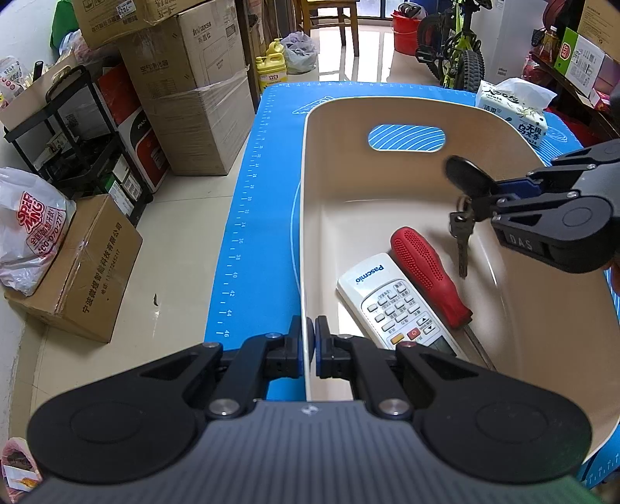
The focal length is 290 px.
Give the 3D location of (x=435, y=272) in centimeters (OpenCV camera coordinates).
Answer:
(10.5, 1.6, 22.6)

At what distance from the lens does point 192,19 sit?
21.75 inches

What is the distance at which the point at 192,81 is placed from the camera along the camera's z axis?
68.6cm

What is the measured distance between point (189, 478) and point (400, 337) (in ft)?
0.653

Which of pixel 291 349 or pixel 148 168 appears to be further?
pixel 148 168

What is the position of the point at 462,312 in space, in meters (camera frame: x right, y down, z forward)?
(0.126, 0.049, 0.213)

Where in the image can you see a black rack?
(78, 136)

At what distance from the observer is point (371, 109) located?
234mm

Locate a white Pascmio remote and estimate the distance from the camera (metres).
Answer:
(395,302), 0.227 metres

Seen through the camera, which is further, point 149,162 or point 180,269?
point 149,162

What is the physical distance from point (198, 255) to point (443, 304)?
2.507 ft

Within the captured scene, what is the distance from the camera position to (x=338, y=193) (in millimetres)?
297

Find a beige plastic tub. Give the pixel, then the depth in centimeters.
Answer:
(341, 162), 27.2 centimeters

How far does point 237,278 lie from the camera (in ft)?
0.884

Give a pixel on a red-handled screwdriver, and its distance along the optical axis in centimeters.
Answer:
(426, 271), 22.9 centimeters

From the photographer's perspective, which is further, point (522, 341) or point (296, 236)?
point (296, 236)

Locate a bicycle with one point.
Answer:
(457, 50)

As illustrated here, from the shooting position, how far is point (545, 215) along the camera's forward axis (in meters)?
0.116

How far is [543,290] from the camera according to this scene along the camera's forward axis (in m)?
0.178

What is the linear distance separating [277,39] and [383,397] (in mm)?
1763

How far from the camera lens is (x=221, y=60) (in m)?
0.774

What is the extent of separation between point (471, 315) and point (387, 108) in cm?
19.6

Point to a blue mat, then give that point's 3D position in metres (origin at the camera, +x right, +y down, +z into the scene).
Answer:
(252,201), at (-0.066, -0.059, 0.323)
